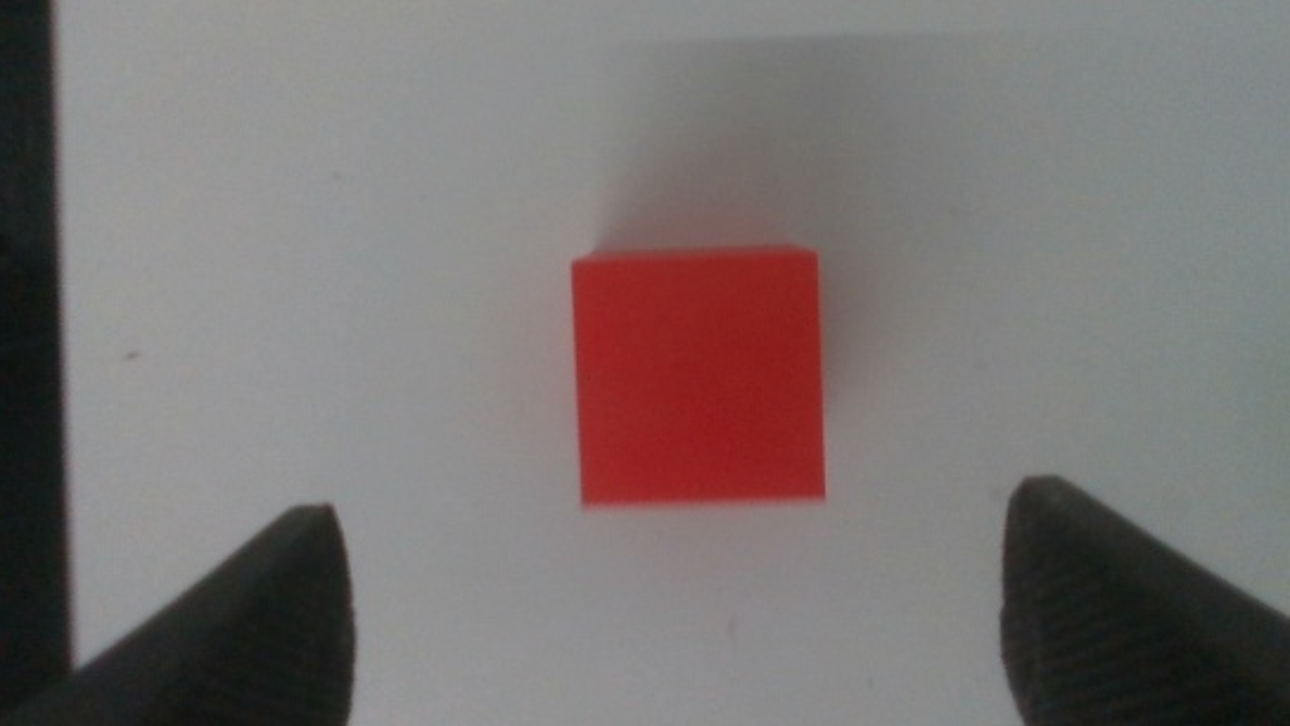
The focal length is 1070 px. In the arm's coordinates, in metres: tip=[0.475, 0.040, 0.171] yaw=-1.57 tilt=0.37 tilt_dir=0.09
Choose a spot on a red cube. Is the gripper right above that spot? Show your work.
Red cube: pixel (698, 376)
Spot straight below the gripper: (697, 443)
Error right in the picture: about 0.001 m
Error up in the picture: about 0.013 m
Picture right, in the arm's axes = (cos(yaw), sin(yaw)) = (cos(-1.57), sin(-1.57)) = (0.001, -1.000)
Picture up, in the arm's axes = (-sin(yaw), cos(yaw)) = (1.000, 0.001)
Move = error right * picture right + error up * picture up = 0.001 * (0.001, -1.000) + 0.013 * (1.000, 0.001) = (0.013, -0.001) m
Target = tip + move = (0.475, 0.040) + (0.013, -0.001) = (0.488, 0.039) m
Length of the move = sqrt(0.013^2 + (-0.001)^2) = 0.013 m
Lined up (within 0.02 m)? 0.013 < 0.02, so yes
